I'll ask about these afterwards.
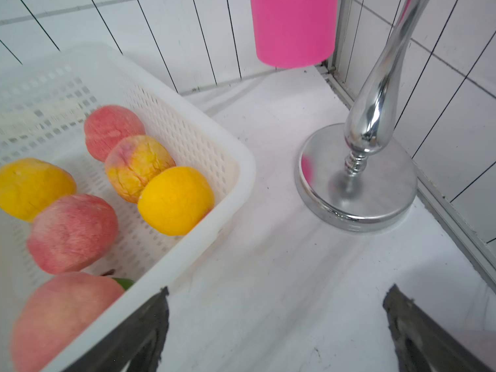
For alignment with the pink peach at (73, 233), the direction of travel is left.
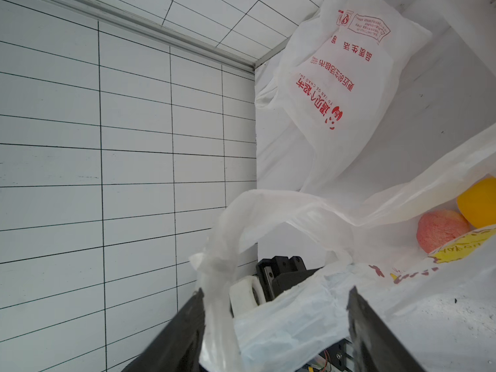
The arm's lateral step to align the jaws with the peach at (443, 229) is 24.1 centimeters to the right.
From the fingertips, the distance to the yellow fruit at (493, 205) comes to 32.7 centimeters.
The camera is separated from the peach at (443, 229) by 32.0 centimeters.
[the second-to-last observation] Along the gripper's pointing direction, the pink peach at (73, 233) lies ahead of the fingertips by 9.8 centimeters.
